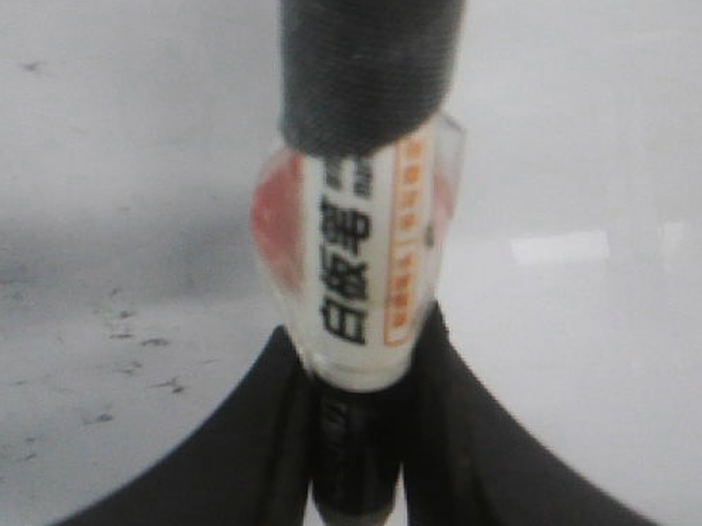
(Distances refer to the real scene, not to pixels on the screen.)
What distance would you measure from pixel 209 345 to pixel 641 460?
0.146 metres

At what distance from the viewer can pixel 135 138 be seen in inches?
5.79

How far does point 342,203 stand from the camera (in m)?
0.085

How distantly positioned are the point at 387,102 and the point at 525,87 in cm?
7.9

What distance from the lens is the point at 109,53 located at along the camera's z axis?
13.5 centimetres

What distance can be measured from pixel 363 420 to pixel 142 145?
3.14 inches

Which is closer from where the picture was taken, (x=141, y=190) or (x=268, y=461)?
(x=268, y=461)

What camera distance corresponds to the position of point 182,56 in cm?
13.5

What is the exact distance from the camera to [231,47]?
135mm

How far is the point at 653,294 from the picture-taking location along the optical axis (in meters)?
0.187

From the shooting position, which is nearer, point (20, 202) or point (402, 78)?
point (402, 78)

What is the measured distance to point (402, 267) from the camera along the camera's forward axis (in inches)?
3.58

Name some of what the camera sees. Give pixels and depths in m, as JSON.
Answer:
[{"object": "marker", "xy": [359, 268], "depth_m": 0.090}]

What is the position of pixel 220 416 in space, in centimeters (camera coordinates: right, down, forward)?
(-1.7, 2.0, 9.2)

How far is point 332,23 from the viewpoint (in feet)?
0.241

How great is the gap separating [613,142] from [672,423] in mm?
109

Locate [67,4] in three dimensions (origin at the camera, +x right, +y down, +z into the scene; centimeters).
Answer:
(-5.3, -4.8, 12.9)

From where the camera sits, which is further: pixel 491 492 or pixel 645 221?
pixel 645 221
